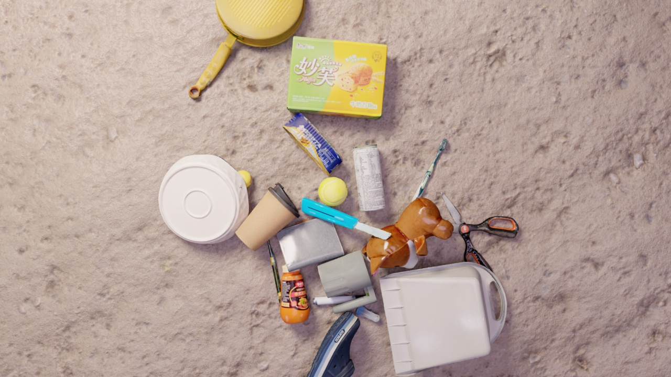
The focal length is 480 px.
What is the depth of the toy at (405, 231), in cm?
104.6
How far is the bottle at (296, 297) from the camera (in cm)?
108.0
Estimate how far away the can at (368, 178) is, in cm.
107.6
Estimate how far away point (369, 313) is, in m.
1.096
